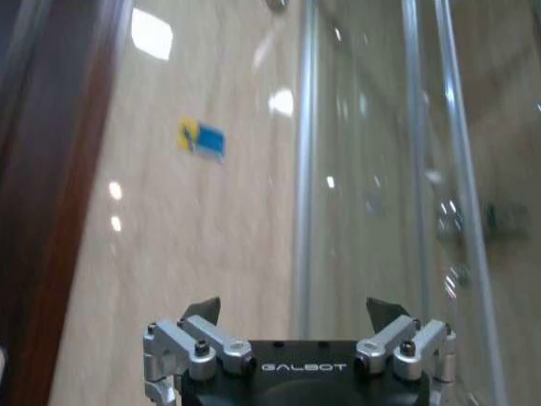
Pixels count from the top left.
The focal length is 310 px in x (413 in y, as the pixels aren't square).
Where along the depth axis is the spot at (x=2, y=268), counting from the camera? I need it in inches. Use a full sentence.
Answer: Seen from the camera, the spot at (x=2, y=268) lies at a depth of 24.9 inches.
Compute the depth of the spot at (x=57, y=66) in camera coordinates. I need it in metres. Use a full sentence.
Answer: The range from the camera to the spot at (x=57, y=66) is 0.753 metres.
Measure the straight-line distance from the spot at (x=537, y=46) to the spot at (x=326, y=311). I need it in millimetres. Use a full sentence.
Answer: The straight-line distance between the spot at (x=537, y=46) and the spot at (x=326, y=311) is 1150 millimetres.
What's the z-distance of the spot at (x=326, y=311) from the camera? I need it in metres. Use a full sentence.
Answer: Looking through the camera, the spot at (x=326, y=311) is about 0.772 metres away.
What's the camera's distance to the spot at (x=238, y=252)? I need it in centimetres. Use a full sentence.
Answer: The depth of the spot at (x=238, y=252) is 76.4 centimetres.
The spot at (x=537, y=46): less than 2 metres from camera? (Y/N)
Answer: Y
